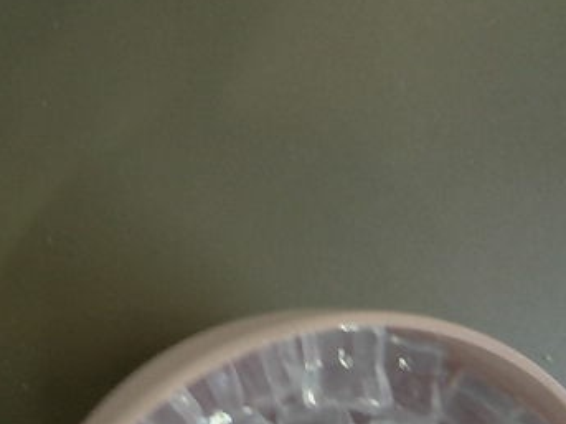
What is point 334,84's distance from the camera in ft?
0.986

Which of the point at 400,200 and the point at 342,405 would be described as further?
the point at 400,200

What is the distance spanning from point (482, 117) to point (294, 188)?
0.287 ft

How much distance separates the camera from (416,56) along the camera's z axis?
0.312m

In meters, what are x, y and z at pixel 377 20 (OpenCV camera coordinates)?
(0.037, -0.075, 0.304)

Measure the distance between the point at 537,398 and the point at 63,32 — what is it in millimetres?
200

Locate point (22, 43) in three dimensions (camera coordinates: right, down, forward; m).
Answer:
(-0.090, -0.059, 0.256)

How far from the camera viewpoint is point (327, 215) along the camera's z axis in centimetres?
30.7

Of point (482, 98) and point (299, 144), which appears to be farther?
point (482, 98)

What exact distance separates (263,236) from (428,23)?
108mm

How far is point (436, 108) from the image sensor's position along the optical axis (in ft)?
1.045

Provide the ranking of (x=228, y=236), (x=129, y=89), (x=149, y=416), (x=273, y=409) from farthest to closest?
(x=228, y=236), (x=129, y=89), (x=273, y=409), (x=149, y=416)

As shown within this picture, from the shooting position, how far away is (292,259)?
0.303 metres

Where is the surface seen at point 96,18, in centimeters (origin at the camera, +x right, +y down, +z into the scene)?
(-6.6, -6.9, 26.5)

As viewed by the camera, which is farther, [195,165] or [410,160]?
[410,160]

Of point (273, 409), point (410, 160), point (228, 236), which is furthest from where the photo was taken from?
point (410, 160)

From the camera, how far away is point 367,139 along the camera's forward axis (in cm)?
30.9

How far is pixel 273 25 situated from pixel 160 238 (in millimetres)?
91

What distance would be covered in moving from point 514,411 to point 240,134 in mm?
134

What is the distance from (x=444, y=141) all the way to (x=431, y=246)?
0.144 feet

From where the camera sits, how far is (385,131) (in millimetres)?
311

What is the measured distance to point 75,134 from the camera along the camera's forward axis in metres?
0.267

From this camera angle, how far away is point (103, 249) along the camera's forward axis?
10.83 inches
